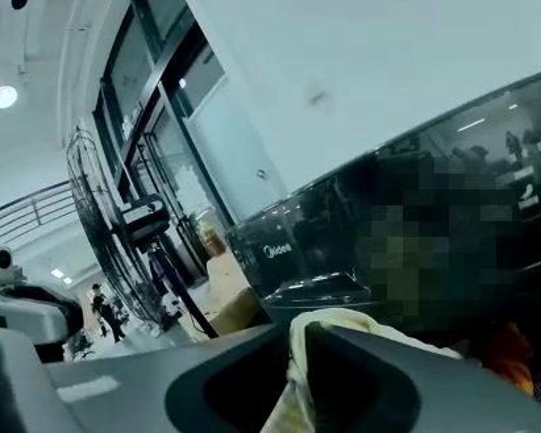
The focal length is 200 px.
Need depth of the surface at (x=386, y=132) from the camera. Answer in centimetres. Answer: Depth: 70.0 centimetres.
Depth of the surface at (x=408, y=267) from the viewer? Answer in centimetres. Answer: Depth: 13.7 centimetres.
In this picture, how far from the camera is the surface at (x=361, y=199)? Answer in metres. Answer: 0.146 metres from the camera.
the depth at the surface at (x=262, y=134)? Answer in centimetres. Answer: The depth is 104.3 centimetres.
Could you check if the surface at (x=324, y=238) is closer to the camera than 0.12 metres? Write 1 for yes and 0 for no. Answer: 0
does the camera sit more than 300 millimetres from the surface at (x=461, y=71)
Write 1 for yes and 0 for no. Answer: 1
